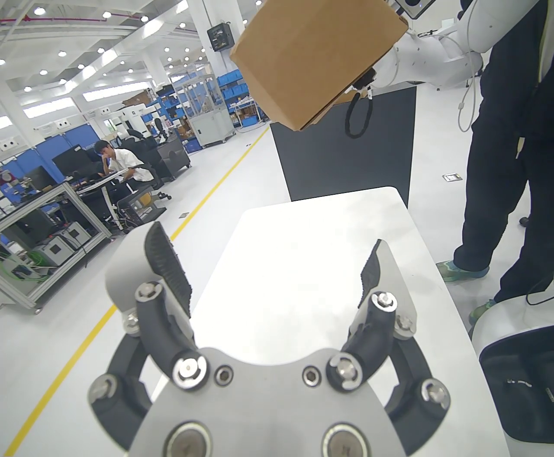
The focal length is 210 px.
Operator: How far does the spot at (70, 256) lie from the point of view of this shot?
1) 1.1m
2) 0.3m
3) 0.5m
4) 2.3m
Robot: 4) 2.3m
Operator: How far is the carton at (316, 56) away from the spot at (85, 196)?
1) 7.5m
2) 16.1m
3) 3.5m
Robot: 3) 3.5m
Operator: Looking from the camera, how much further away is the spot at (355, 254) than the spot at (438, 348) in metres? Roughly is fine.
Robot: 0.2m.
Operator: please estimate depth for the spot at (185, 173)
1) 4.4m
2) 7.6m
Robot: 1) 4.4m
Operator: How far does the camera sit from the spot at (55, 222)?
1) 1.8m
2) 4.6m
3) 1.1m
4) 2.9m
Robot: 4) 2.9m
Operator: Which one is less deep in the scene, the carton at (316, 56) or the spot at (60, 166)?
1) the carton at (316, 56)
2) the spot at (60, 166)
Robot: 1) the carton at (316, 56)
